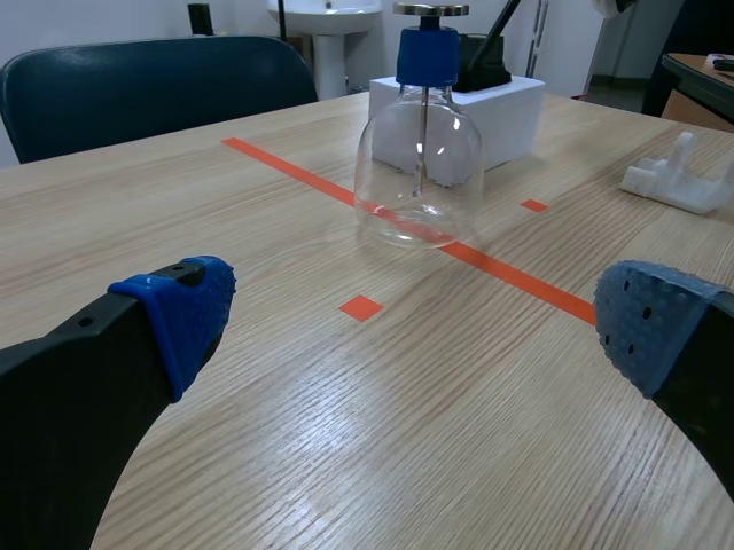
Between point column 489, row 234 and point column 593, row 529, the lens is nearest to point column 593, row 529.
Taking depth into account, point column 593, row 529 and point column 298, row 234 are 27.2 cm apart.
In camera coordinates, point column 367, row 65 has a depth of 260.1 cm.
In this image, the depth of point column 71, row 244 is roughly 34.1 cm.
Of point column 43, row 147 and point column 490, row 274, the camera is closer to point column 490, row 274.
